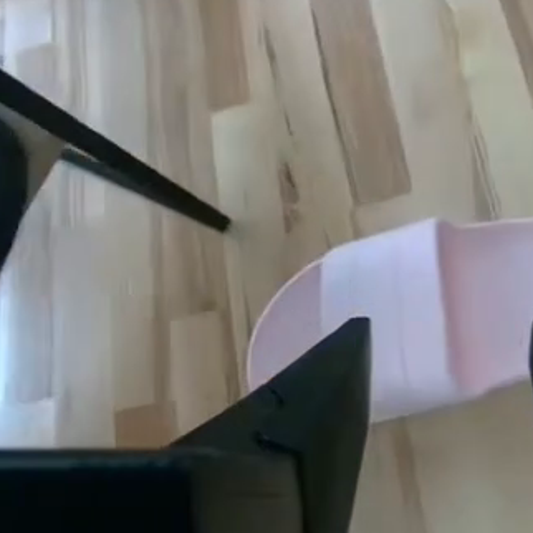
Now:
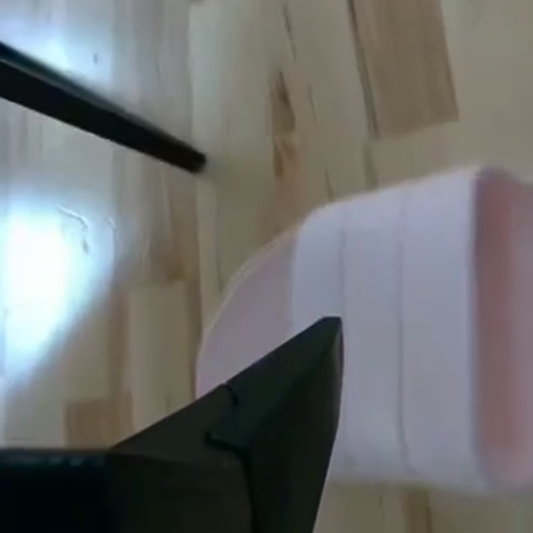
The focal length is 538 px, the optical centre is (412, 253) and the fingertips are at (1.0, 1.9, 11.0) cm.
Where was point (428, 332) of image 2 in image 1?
[418, 314]
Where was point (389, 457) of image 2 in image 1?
[398, 385]
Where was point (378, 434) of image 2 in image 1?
[390, 376]
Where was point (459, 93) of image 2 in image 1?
[412, 176]
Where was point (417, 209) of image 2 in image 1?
[403, 244]
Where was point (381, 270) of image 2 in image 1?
[383, 284]
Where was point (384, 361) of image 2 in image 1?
[391, 334]
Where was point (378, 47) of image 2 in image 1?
[356, 146]
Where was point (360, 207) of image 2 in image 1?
[365, 245]
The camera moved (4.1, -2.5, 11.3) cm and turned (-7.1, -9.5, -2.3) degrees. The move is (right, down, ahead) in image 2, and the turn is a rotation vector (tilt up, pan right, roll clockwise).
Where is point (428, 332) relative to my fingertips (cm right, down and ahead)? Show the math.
Match in image 1: (418, 314)
Lens distortion: small
Without the rotation = (418, 314) rotated by (7.1, 9.5, 2.3) degrees = (507, 249)
Shift in y = 249 - 332 = -83 px
Pixels from centre = 249 - 253 = -4 px
Depth = (focal length × move down - pixels from centre × move ahead) / shift = (538 × (-2.5) - (-4) × 11.3) / (-83) = (-1345 - (-45.2)) / (-83) = -1299.8 / (-83) = 15.7 cm
Right of the camera = (x - centre x) × depth / focal length = (428 - 412) × 15.7 / 538 = 0.5 cm
Down from the camera = (y - centre y) × depth / focal length = (332 - 253) × 15.7 / 538 = 2.3 cm
From the fingertips = (right, down, depth) - fingertips = (0.5, 2.3, 15.7) - (1.0, 1.9, 11.0) = (-0.5, 0.4, 4.7) cm
If I closed now, would that point be between the fingertips? no
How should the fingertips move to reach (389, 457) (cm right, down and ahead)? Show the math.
Match in image 1: (398, 385)
Lens distortion: small
Without the rotation = (398, 385) rotated by (7.1, 9.5, 2.3) degrees = (483, 318)
Shift in y = 318 - 457 = -139 px
Pixels from centre = 318 - 253 = 65 px
Depth = (focal length × move down - pixels from centre × move ahead) / shift = (538 × (-2.5) - 65 × 11.3) / (-139) = (-1345 - 734.5) / (-139) = -2079.5 / (-139) = 15.0 cm
Right of the camera = (x - centre x) × depth / focal length = (389 - 412) × 15.0 / 538 = -0.6 cm
Down from the camera = (y - centre y) × depth / focal length = (457 - 253) × 15.0 / 538 = 5.7 cm
From the fingertips = (right, down, depth) - fingertips = (-0.6, 5.7, 15.0) - (1.0, 1.9, 11.0) = (-1.6, 3.8, 4.0) cm
If I closed now, would that point be between the fingertips? no
